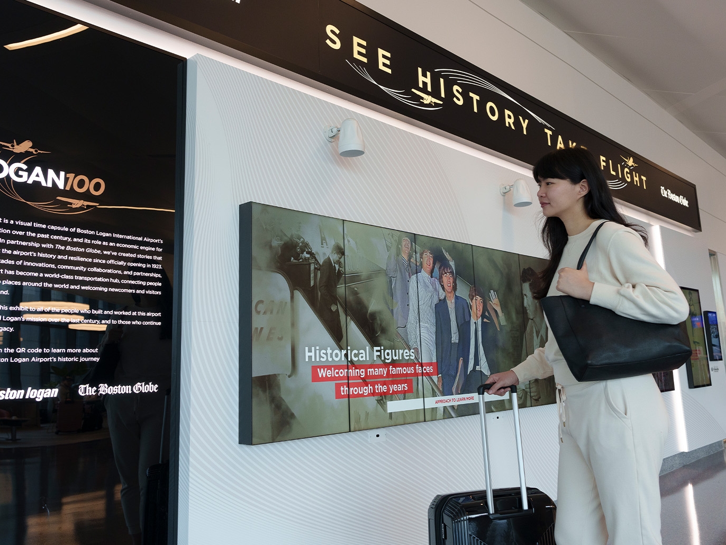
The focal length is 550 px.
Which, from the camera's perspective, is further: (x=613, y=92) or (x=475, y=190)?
(x=613, y=92)

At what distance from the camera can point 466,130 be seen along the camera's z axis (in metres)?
3.76

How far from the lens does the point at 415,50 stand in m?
3.47

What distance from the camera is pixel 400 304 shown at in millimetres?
2951

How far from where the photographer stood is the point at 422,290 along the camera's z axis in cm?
310

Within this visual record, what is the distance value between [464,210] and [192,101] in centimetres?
191

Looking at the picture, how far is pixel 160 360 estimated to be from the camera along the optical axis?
6.77 ft

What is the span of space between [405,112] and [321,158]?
80 centimetres

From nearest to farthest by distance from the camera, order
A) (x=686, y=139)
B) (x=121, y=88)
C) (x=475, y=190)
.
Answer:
(x=121, y=88) < (x=475, y=190) < (x=686, y=139)

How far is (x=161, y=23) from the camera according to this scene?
2308 millimetres

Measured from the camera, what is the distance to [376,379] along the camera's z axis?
2743 mm

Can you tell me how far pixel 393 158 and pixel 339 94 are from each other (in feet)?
1.53

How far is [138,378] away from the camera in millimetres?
1994

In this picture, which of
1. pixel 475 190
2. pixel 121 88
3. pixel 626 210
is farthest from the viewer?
pixel 626 210

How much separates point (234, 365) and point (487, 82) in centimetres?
290

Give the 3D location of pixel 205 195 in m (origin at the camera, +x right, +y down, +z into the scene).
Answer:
(-0.66, -0.32, 2.29)

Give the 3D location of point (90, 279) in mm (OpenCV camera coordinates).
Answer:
(-953, 26, 1920)

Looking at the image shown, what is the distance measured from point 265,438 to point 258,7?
196 cm

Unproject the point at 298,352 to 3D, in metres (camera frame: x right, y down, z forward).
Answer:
(-0.28, 0.35, 2.41)

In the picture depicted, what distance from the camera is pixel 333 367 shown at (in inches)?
101

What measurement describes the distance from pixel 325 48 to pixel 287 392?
1774mm

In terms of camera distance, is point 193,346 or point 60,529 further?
point 193,346

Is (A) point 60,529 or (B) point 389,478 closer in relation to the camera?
(A) point 60,529
